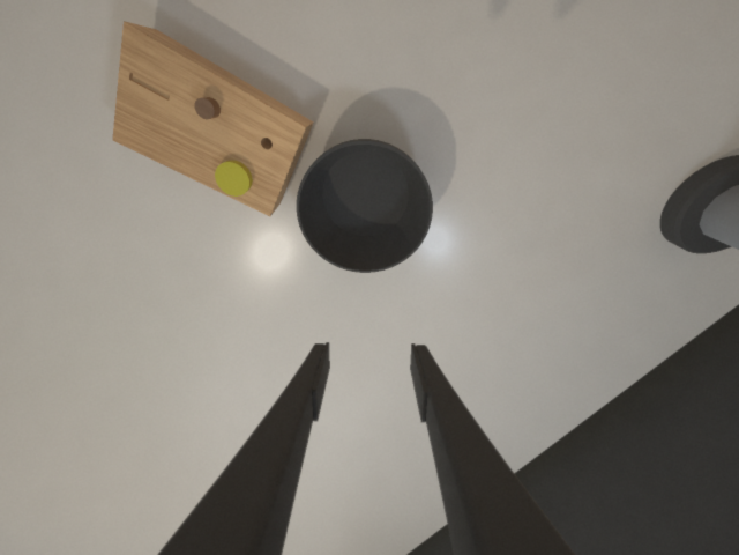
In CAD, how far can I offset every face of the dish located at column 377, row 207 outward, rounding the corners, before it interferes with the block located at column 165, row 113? 13 mm.
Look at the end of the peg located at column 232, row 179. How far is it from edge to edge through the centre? 27 mm.
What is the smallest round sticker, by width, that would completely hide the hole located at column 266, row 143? 9 mm.
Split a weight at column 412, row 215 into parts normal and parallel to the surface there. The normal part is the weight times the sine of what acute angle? 24 degrees.
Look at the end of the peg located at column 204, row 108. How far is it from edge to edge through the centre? 13 mm.
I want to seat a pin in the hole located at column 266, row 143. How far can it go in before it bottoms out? 12 mm.
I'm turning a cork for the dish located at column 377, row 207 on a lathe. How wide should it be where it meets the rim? 107 mm.
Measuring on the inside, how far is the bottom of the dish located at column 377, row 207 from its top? 47 mm.
